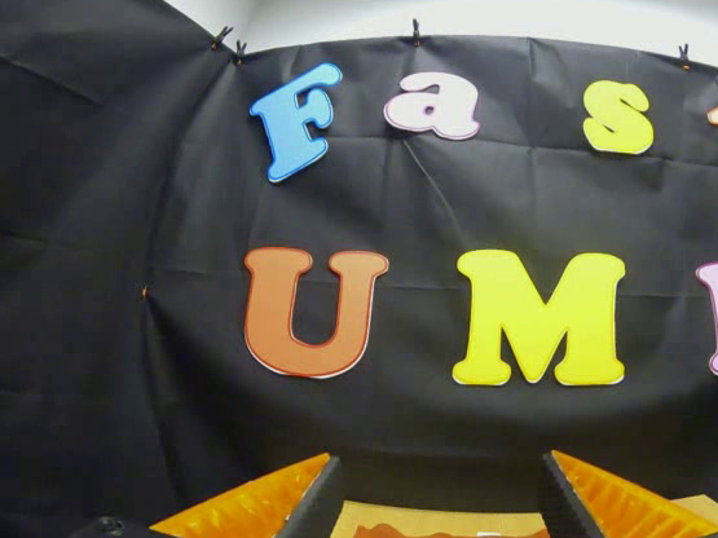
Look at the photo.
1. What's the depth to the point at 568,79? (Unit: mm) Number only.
833
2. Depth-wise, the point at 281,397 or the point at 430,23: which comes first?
point at 281,397
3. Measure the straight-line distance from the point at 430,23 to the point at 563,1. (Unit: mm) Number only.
451
